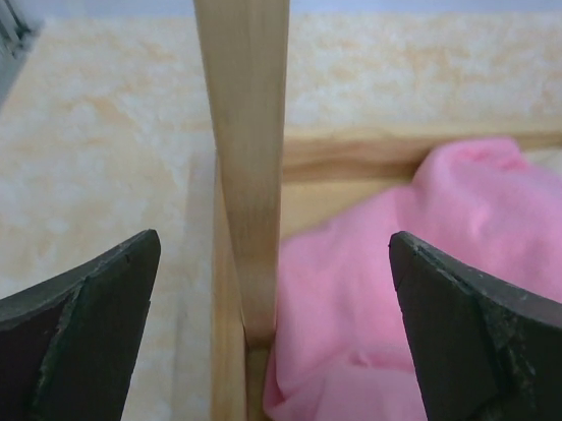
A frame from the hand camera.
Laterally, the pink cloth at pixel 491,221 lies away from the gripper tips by 4.8 inches to the right.
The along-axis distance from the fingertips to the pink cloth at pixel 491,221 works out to 1.9 inches.
